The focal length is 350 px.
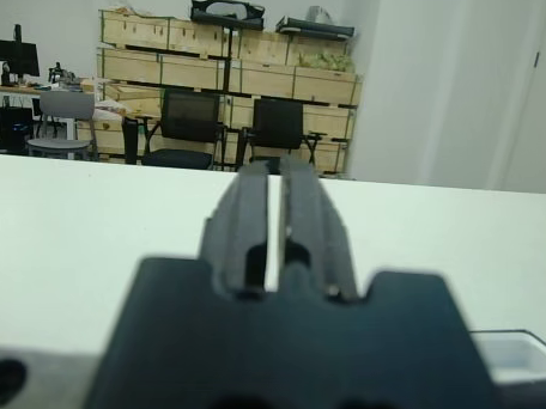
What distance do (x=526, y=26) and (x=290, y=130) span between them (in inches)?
76.67

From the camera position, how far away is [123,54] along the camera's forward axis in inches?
115.64

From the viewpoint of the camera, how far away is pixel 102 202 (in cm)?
45.9

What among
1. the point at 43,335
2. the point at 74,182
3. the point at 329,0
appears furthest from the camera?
the point at 329,0

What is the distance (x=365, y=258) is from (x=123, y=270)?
24.6 centimetres

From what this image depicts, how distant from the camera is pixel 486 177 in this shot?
297.8cm

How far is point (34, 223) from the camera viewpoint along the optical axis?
0.388m

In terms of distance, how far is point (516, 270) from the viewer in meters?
0.401

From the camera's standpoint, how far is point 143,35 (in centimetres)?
293.2

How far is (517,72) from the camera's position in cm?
271.4

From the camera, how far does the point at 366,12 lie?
9.245ft

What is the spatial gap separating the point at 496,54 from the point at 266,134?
6.165 ft

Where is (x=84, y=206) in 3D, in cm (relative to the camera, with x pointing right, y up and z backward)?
(-23.8, -0.2, -44.4)

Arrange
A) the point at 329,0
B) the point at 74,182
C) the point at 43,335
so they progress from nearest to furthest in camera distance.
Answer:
the point at 43,335 → the point at 74,182 → the point at 329,0

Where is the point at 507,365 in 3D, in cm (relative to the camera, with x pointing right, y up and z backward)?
(15.9, -10.9, -24.0)

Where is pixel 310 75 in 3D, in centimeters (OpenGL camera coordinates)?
(32.7, 112.0, -305.0)

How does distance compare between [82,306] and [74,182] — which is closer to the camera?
[82,306]

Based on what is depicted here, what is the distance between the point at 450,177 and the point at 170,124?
2329 mm

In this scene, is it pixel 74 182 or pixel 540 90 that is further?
pixel 540 90

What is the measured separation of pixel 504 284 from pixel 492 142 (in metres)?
3.022

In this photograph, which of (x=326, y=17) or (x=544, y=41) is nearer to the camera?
(x=544, y=41)

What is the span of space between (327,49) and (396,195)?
9.324ft

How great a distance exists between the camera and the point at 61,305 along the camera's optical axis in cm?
26.4
